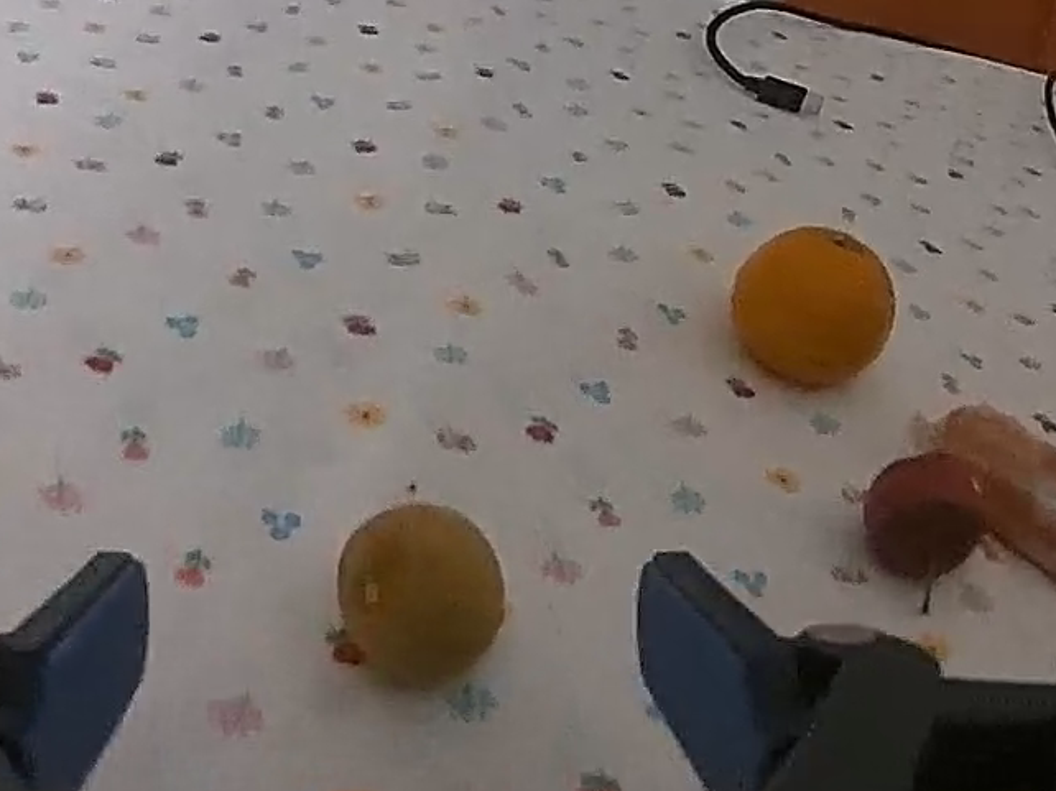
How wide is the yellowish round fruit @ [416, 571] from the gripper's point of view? I'd say 1.0 inches.
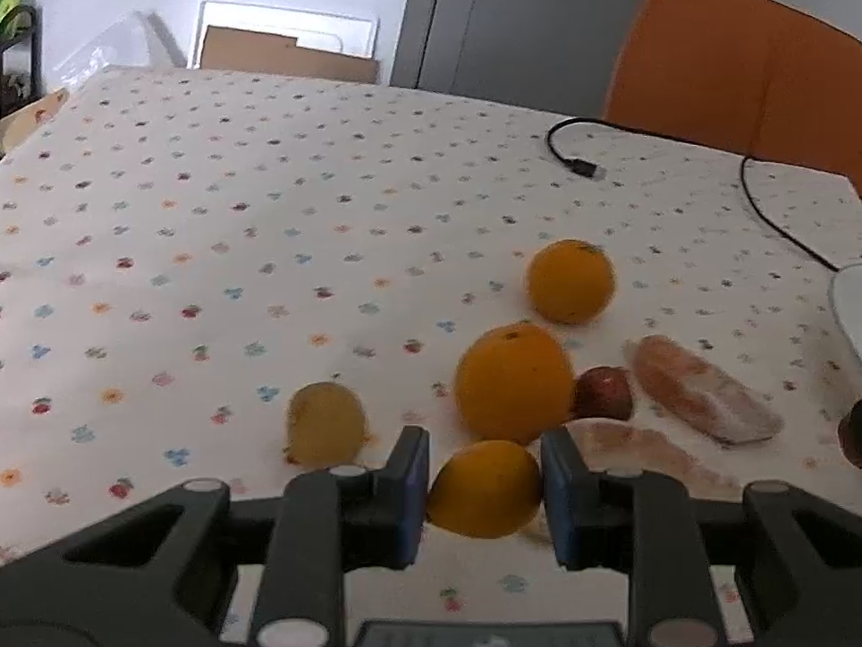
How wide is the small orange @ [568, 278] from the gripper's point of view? I'd say 1.5 inches.
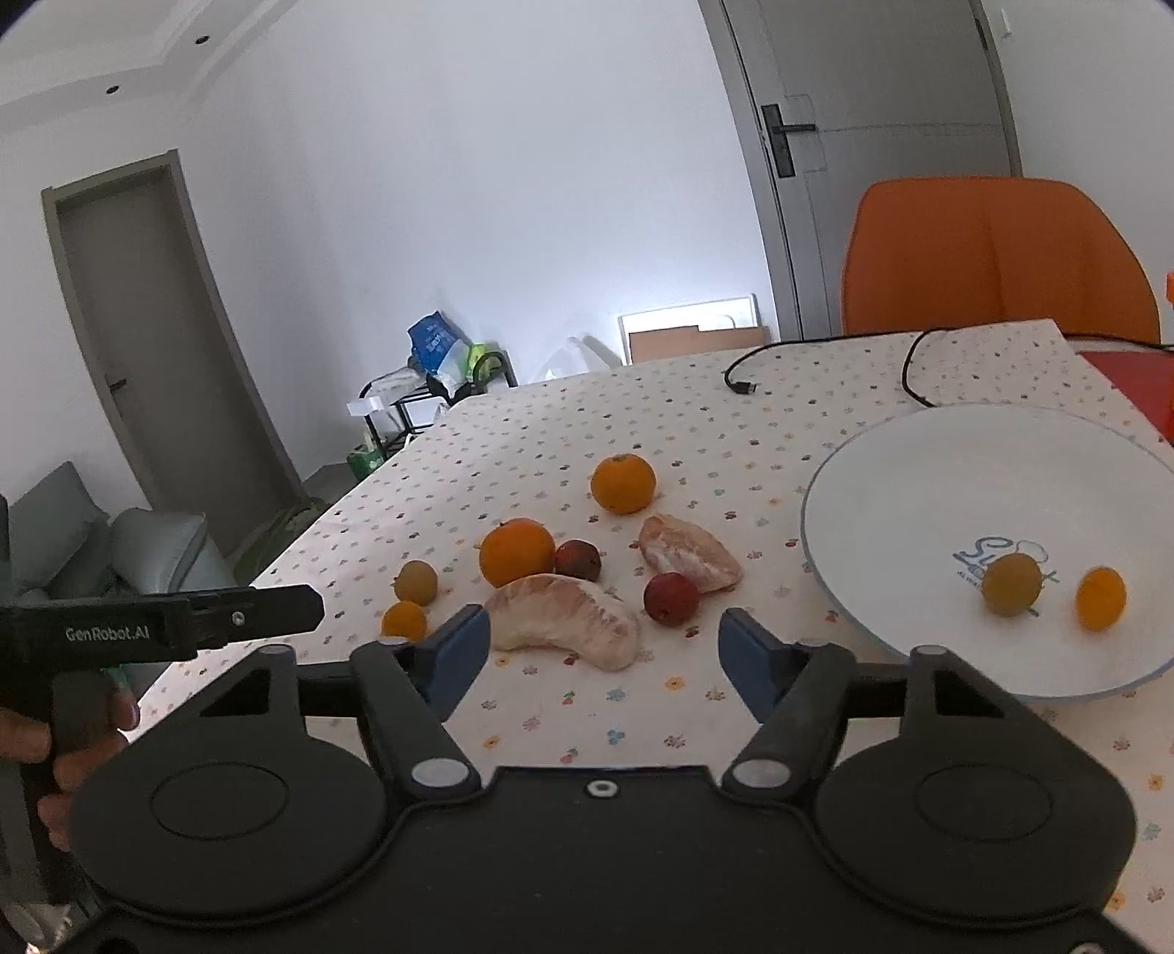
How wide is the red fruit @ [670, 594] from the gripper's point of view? I'd say 1.0 inches.
